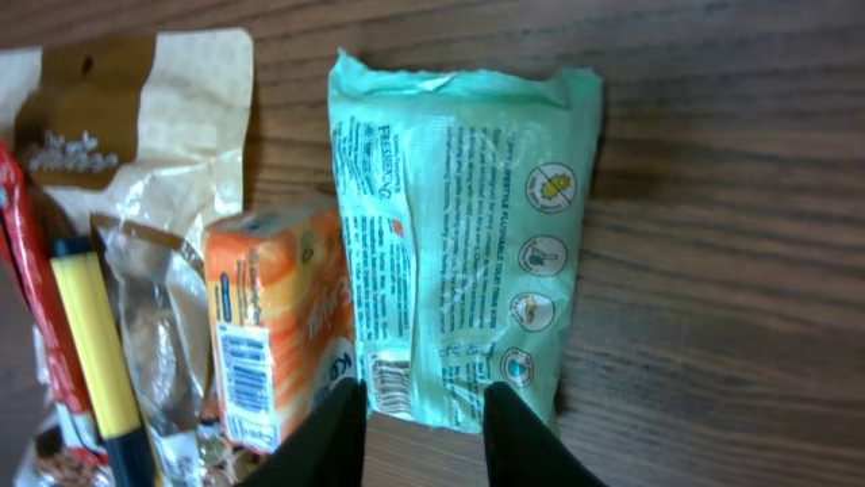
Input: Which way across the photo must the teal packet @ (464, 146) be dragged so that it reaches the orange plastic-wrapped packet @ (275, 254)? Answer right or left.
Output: Left
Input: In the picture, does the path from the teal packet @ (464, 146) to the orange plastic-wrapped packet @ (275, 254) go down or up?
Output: Down
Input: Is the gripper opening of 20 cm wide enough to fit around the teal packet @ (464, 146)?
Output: Yes
